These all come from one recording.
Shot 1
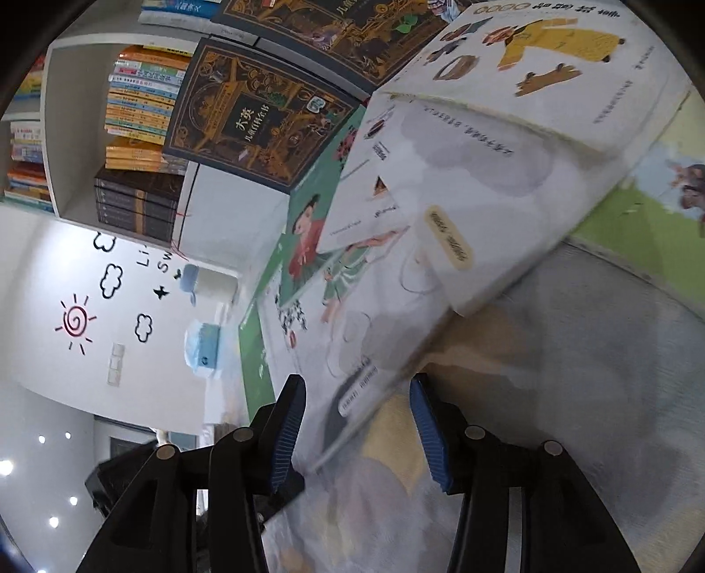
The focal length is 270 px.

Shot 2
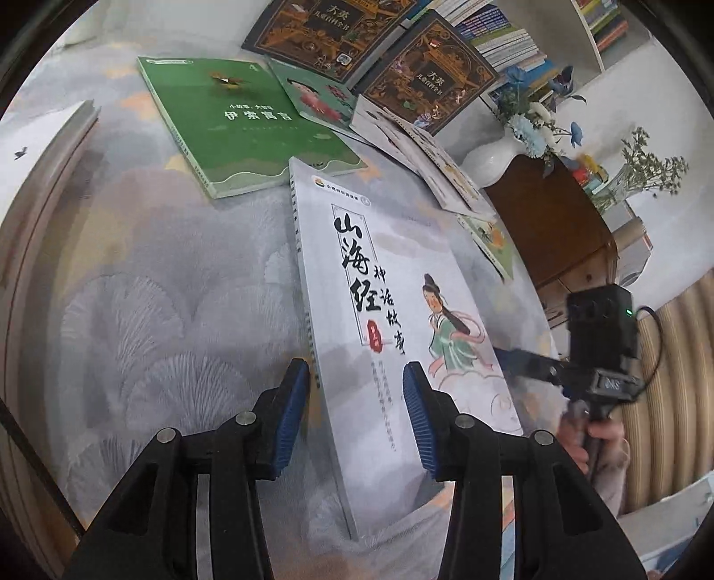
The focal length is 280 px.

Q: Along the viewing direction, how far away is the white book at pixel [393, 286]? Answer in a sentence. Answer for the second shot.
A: The white book at pixel [393, 286] appears at a camera distance of 7.1 inches.
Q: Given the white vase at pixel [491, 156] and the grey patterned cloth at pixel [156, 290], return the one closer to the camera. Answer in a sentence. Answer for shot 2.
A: Of the white vase at pixel [491, 156] and the grey patterned cloth at pixel [156, 290], the shallower in depth is the grey patterned cloth.
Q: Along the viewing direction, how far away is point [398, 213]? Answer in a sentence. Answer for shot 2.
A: Looking through the camera, point [398, 213] is about 9.3 inches away.
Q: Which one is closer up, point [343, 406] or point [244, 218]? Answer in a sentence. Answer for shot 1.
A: Between point [343, 406] and point [244, 218], the one closer to the camera is point [343, 406].
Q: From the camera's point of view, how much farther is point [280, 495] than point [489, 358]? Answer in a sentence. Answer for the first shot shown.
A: Depth-wise, point [280, 495] exceeds point [489, 358] by 1.9 inches.
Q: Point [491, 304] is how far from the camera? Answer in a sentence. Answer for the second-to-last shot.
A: Point [491, 304] is at a depth of 3.7 inches.
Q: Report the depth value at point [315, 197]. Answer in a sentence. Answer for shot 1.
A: The scene depth at point [315, 197] is 11.3 inches.
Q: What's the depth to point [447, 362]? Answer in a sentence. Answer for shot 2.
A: Measured from the camera, point [447, 362] is 7.0 inches away.
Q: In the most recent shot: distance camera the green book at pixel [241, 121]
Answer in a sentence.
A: The scene depth at the green book at pixel [241, 121] is 6.5 inches.
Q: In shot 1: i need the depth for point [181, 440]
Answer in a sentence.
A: Looking through the camera, point [181, 440] is about 58.4 inches away.
